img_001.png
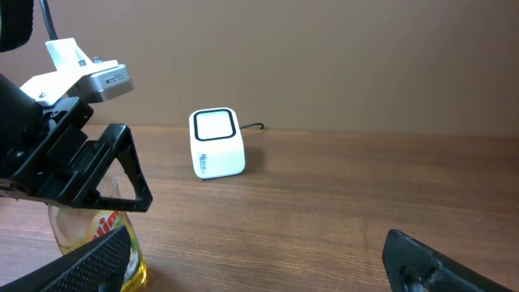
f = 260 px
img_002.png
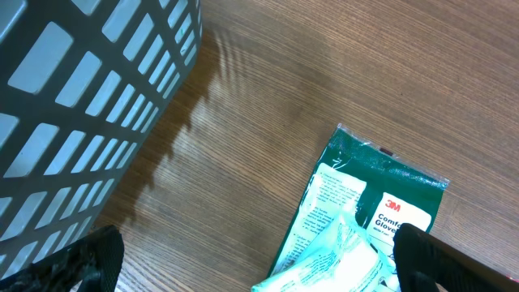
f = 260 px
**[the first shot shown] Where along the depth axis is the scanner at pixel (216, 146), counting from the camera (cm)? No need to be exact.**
44 cm

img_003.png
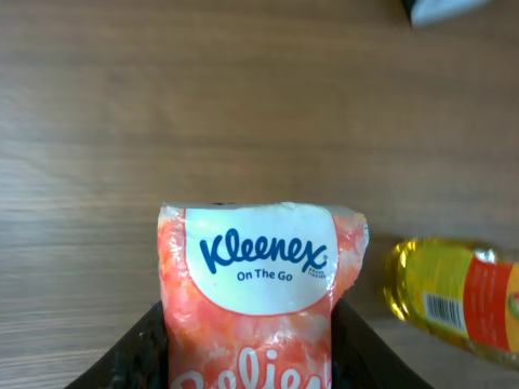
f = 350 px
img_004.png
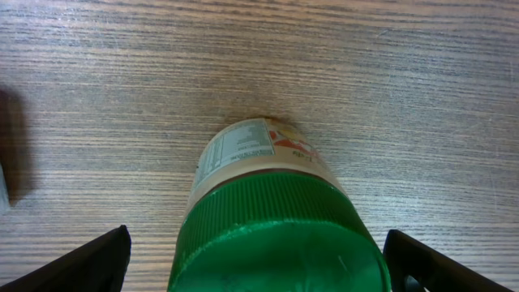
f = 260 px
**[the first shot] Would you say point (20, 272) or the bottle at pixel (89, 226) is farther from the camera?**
point (20, 272)

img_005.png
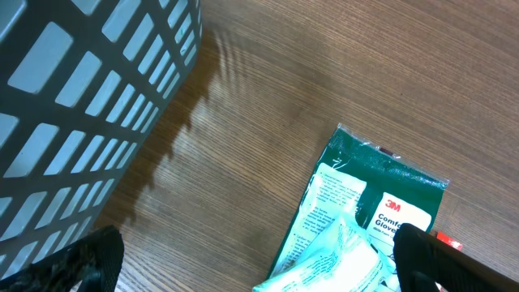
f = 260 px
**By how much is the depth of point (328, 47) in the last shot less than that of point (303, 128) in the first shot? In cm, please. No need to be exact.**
32 cm

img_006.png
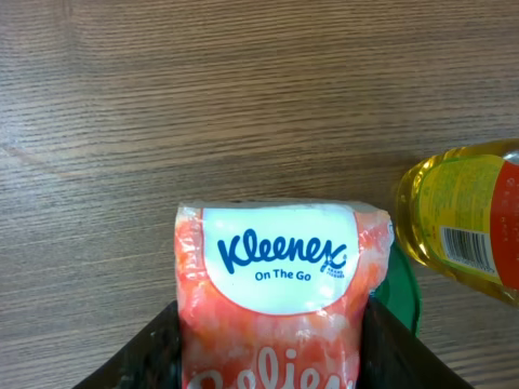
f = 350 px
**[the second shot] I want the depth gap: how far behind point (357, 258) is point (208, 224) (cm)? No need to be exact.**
5 cm

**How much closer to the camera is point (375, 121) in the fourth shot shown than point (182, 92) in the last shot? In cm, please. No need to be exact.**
5 cm

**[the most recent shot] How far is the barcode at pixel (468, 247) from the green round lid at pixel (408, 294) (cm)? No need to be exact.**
7 cm

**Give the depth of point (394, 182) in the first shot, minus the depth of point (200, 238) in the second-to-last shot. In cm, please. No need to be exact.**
15 cm

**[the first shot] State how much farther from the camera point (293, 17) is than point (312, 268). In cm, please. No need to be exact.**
22 cm

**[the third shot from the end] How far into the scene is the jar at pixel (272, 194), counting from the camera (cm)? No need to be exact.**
7 cm

